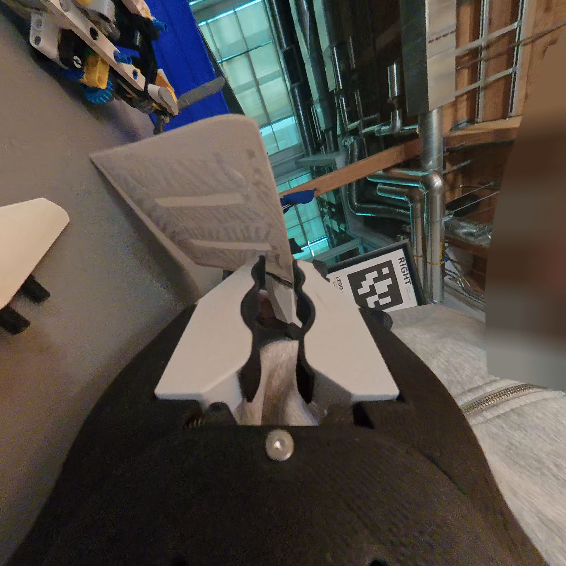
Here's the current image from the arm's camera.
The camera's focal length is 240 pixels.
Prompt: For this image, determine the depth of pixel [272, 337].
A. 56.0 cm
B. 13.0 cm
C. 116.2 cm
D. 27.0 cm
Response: D

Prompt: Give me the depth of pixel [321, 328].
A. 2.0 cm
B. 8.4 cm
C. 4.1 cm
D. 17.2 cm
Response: B

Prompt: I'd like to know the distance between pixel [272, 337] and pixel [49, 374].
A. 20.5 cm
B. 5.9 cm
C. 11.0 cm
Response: A

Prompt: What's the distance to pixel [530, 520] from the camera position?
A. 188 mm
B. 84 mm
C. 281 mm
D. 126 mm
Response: D

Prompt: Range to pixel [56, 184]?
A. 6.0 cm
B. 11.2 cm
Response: B

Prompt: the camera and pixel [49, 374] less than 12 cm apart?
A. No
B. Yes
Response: B

